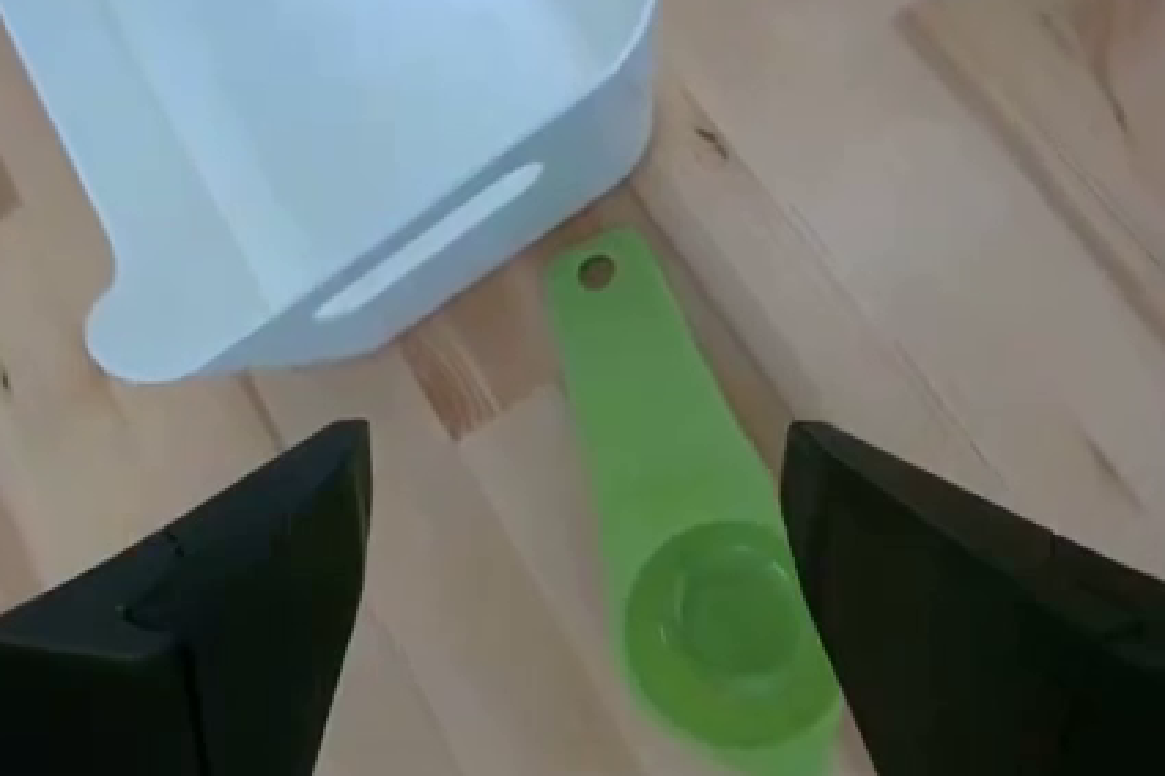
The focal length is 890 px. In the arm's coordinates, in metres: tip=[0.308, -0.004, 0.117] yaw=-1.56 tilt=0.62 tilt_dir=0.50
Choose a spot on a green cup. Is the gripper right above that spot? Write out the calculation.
Green cup: at (694, 552)
Going straight down, the gripper lands at: (684, 462)
Error right in the image ≈ 0.002 m
Error up in the image ≈ -0.020 m
Image right, in the arm's axes = (cos(yaw), sin(yaw)) = (cos(-1.56), sin(-1.56)) = (0.011, -1.000)
Image up, in the arm's axes = (-sin(yaw), cos(yaw)) = (1.000, 0.011)
Move = error right × image right + error up × image up = 0.002 × (0.011, -1.000) + (-0.020) × (1.000, 0.011) = (-0.020, -0.002) m
Target = tip + move = (0.308, -0.004) + (-0.020, -0.002) = (0.288, -0.006) m
Distance to move = √((-0.020)² + (-0.002)²) = 0.02010 m
Lined up (within 0.02 m)? 0.02010 ≥ 0.02, so no
